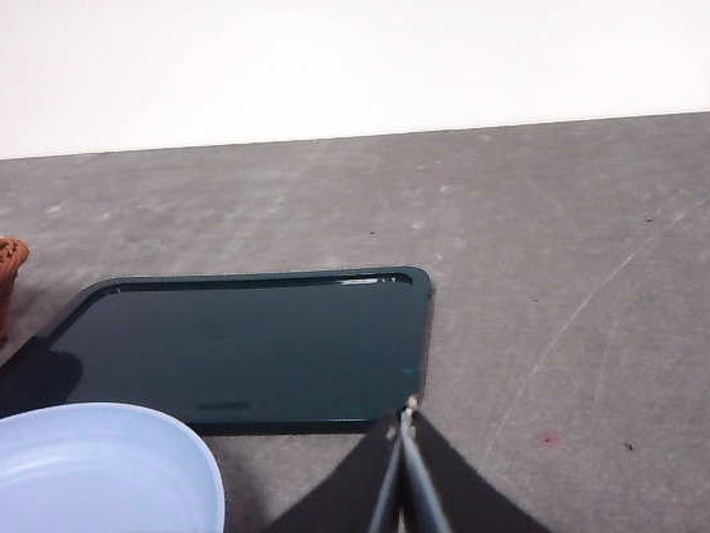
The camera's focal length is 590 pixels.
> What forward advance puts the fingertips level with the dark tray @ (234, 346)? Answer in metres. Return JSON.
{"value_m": 0.229}
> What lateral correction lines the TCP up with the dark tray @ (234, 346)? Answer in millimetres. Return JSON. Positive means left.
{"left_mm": 105}
